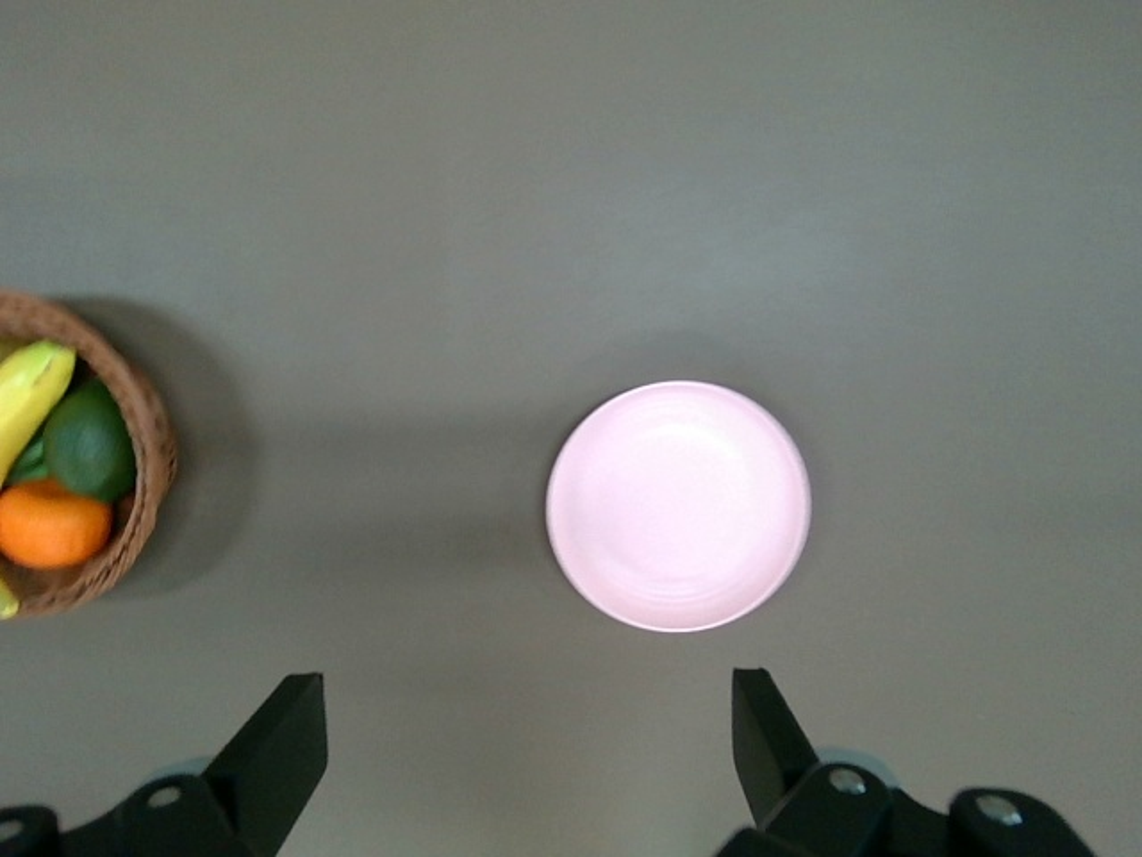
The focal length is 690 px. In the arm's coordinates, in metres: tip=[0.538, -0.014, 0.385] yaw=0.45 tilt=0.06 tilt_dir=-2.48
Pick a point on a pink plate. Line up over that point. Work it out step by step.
Pink plate: pixel (680, 486)
Where the gripper would land: (584, 447)
Offset right in the picture ≈ 0.074 m
Offset up in the picture ≈ -0.033 m
Picture right, in the arm's axes = (cos(yaw), sin(yaw)) = (cos(0.45), sin(0.45)) = (0.900, 0.435)
Picture up, in the arm's axes = (-sin(yaw), cos(yaw)) = (-0.435, 0.900)
Move = offset right × picture right + offset up × picture up = 0.074 × (0.900, 0.435) + (-0.033) × (-0.435, 0.900) = (0.081, 0.002) m
New position = tip + move = (0.538, -0.014) + (0.081, 0.002) = (0.619, -0.012) m
Length of the move = √(0.081² + 0.002²) = 0.081 m
Lined up to begin with (within 0.02 m)? 0.081 ≥ 0.02, so no
